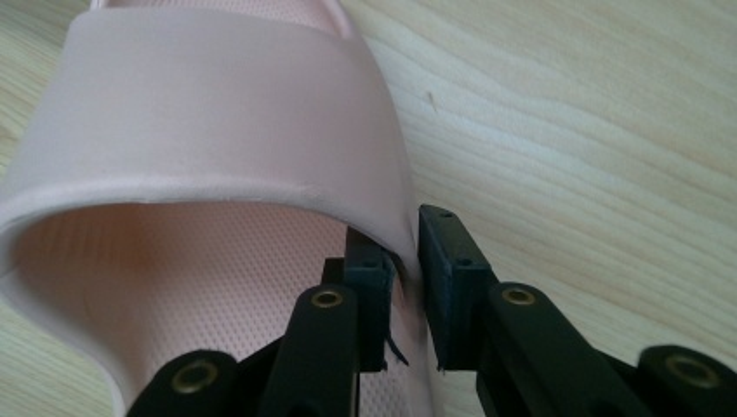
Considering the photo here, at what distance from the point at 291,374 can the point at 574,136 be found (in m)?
0.166

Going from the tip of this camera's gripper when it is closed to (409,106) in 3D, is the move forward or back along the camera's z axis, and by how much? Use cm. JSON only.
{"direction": "forward", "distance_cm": 5.6}

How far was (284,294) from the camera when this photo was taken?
0.154 m

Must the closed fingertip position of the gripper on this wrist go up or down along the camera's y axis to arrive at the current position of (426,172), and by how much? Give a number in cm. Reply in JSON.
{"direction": "up", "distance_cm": 2.2}

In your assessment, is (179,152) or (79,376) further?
(79,376)

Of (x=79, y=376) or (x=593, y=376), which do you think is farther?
(x=79, y=376)

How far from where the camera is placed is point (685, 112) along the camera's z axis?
17.1 cm

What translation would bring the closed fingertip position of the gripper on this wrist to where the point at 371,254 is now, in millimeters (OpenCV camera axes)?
(-8, 3, -33)

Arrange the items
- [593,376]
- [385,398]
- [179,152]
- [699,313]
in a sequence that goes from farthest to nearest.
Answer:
[699,313] → [385,398] → [179,152] → [593,376]

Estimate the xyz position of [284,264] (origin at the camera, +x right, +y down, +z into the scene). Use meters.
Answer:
(-0.035, 0.024, 0.156)

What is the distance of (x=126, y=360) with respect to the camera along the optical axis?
0.141 m

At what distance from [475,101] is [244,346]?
0.470ft

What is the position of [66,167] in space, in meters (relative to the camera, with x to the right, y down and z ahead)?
(-0.057, -0.008, 0.071)

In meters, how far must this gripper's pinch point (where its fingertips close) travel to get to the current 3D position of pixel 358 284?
0.040

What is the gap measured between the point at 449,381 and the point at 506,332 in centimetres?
11.0

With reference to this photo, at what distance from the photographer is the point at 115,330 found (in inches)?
5.37

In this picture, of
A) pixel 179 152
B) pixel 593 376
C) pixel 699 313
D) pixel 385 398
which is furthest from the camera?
pixel 699 313

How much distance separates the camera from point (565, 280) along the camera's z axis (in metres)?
0.163

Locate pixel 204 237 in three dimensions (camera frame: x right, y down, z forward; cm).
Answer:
(-6.8, 1.2, 15.8)

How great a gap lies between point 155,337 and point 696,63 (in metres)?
0.265

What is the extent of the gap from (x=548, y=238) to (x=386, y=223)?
0.359ft

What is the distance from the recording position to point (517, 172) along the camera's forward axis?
6.56 inches

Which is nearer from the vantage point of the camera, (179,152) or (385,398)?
(179,152)

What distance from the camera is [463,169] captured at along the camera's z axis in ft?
0.546

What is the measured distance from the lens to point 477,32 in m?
0.173

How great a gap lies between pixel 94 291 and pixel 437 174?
0.136 m

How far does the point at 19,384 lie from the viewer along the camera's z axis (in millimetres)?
154
